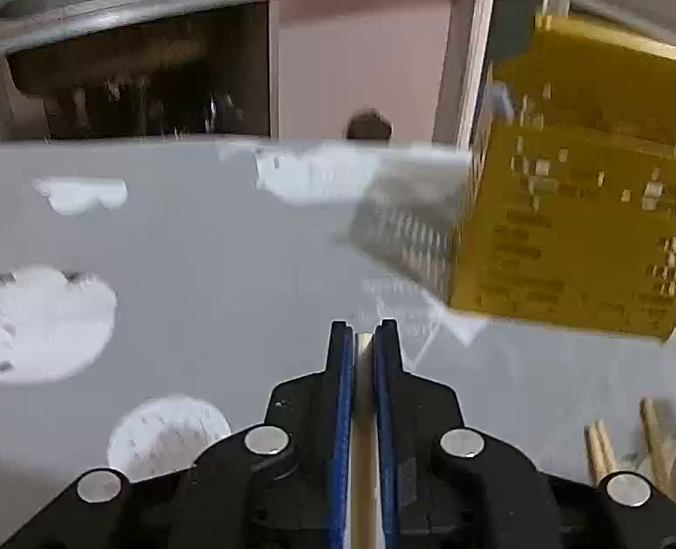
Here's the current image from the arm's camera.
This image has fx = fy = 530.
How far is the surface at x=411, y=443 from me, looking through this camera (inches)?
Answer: 3.0
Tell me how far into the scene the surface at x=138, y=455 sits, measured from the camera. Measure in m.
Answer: 0.236
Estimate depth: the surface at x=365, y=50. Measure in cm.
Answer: 117.6
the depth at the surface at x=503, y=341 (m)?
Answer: 0.301
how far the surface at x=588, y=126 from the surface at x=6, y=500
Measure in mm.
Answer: 385
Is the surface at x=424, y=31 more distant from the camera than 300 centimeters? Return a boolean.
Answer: false
